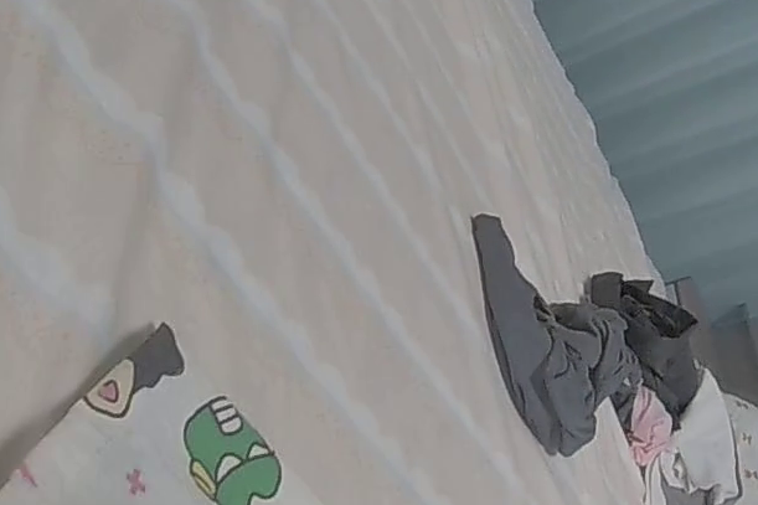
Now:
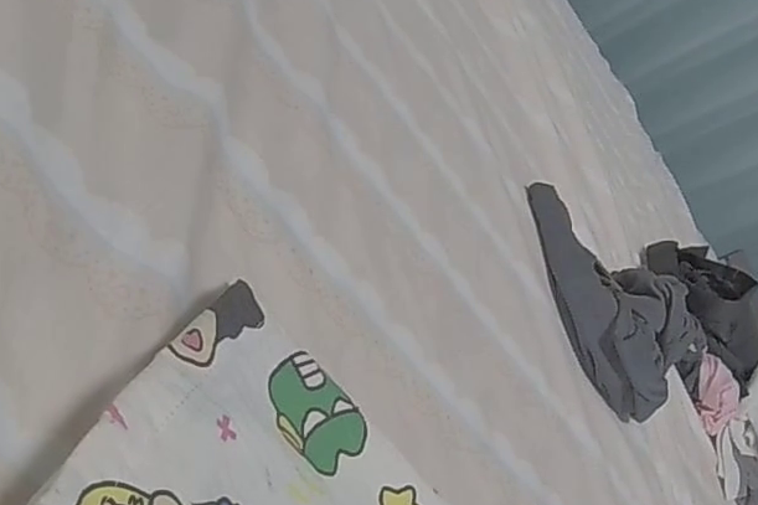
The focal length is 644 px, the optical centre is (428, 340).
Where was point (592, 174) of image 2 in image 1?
[543, 203]
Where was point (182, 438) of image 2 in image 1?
[91, 493]
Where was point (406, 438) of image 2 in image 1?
[321, 479]
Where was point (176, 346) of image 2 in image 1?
[92, 398]
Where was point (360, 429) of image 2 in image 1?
[274, 473]
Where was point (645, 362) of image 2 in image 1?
[575, 400]
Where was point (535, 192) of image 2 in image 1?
[480, 224]
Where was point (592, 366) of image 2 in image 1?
[522, 402]
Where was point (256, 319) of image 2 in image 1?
[175, 366]
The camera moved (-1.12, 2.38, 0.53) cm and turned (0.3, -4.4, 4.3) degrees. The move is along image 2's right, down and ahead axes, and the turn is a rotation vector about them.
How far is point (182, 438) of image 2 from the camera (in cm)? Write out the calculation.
In image 1: (91, 493)
Lens distortion: too large to triangulate
Depth ≈ 17.1 cm
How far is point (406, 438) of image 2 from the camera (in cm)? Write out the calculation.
In image 1: (321, 479)
Lens distortion: small
With the camera's turn undone = (321, 479) rotated by (-0.3, 4.4, -4.3) degrees = (382, 487)
Disparity in y = 487 − 438 = 49 px
Pixels from centre = 487 − 340 = 147 px
Depth = (focal length × move down − pixels from centre × move ahead) / disparity = (644 × 2.38 − 147 × 0.53) / 49 = (1532.72 − 77.91) / 49 = 1454.81 / 49 = 29.7 cm
